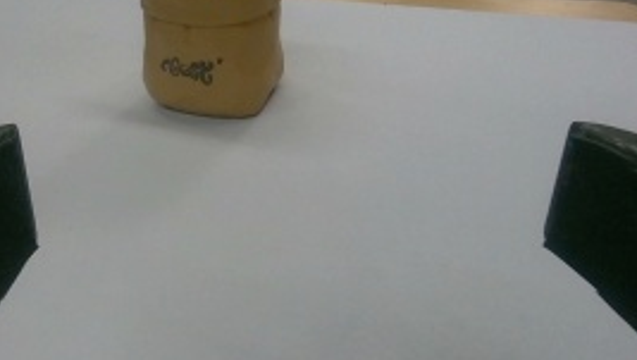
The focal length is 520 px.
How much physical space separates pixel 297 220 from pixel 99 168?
11.3 centimetres

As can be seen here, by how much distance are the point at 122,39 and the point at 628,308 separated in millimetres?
395

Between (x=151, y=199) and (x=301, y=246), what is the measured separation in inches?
3.10

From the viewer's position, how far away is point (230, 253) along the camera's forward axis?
21.5 centimetres

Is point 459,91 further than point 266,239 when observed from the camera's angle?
Yes

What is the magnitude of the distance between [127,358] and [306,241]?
0.083m

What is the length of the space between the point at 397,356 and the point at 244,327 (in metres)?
0.053

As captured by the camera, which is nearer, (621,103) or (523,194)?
(523,194)

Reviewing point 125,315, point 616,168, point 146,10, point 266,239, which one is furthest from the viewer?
point 146,10

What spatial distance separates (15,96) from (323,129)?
8.30 inches

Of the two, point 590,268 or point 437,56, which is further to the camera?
point 437,56

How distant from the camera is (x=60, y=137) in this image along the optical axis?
28.5cm

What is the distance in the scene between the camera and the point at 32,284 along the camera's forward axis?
20.0 cm

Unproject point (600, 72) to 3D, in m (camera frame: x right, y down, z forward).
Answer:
(0.168, -0.065, 0.331)

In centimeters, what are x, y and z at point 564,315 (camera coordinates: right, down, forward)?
(8.3, 4.6, 19.1)

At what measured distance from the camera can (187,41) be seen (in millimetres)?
267

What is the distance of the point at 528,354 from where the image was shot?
18.0cm

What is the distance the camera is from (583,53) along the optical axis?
1.162ft

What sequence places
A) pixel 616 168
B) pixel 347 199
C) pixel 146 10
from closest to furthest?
pixel 616 168
pixel 347 199
pixel 146 10

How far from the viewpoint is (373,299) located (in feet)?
0.647

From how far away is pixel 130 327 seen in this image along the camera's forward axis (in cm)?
18.6

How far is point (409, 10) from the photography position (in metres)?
0.423

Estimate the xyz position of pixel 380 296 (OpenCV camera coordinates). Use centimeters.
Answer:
(2.2, 4.3, 19.8)
